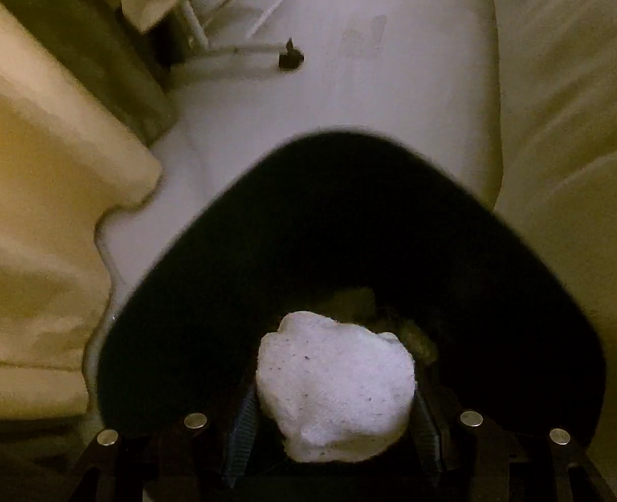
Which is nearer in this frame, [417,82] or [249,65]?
[417,82]

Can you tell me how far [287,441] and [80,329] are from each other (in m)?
0.538

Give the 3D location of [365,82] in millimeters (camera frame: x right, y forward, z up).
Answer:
(96, 503, 308)

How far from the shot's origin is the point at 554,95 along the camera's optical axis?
182 mm

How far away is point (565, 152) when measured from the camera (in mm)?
158

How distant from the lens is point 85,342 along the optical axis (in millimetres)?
457

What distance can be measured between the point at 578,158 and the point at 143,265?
1.882 feet

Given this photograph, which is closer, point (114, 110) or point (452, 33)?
point (114, 110)

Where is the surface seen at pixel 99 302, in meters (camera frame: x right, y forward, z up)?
(-0.373, 0.460, -0.082)

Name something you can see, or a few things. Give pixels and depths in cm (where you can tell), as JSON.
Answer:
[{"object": "white crumpled tissue wad", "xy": [334, 388], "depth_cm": 8.4}, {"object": "black trash bin", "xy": [334, 174]}]

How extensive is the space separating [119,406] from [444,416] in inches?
6.04

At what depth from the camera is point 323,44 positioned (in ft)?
1.823

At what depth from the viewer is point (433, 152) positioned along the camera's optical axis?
43.9cm

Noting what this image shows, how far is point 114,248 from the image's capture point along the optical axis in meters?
0.501

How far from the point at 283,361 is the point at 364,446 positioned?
0.037m

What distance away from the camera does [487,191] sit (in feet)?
1.321

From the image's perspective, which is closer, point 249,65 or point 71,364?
point 71,364

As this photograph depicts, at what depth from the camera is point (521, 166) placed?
245 mm
